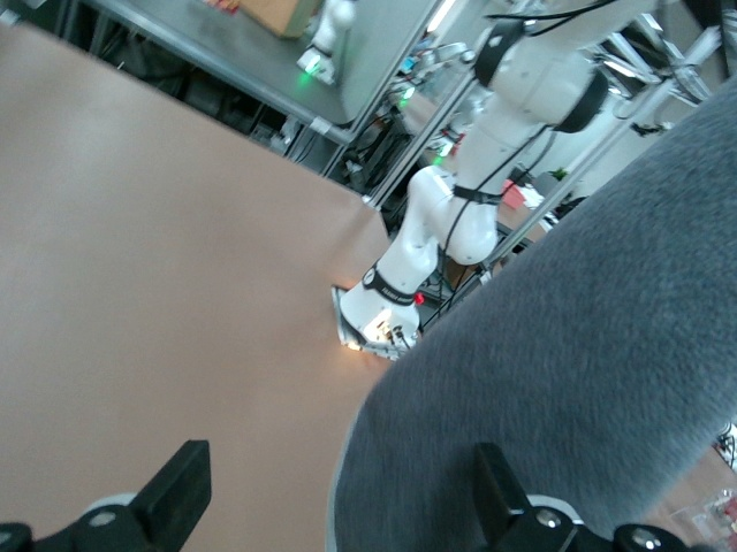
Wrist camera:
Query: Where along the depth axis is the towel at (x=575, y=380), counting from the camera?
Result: 0.147m.
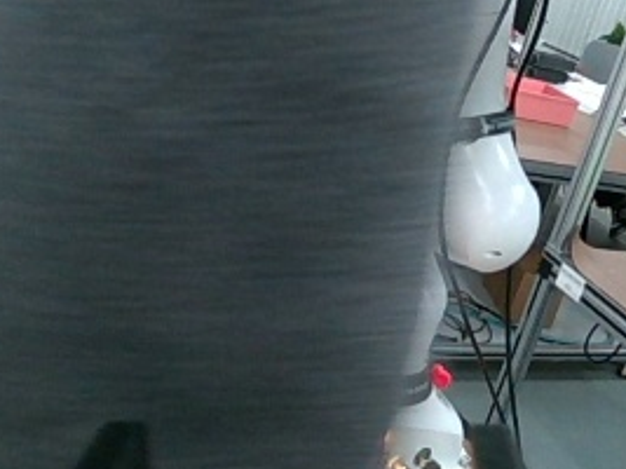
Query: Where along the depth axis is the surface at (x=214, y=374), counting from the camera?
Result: 0.157m.
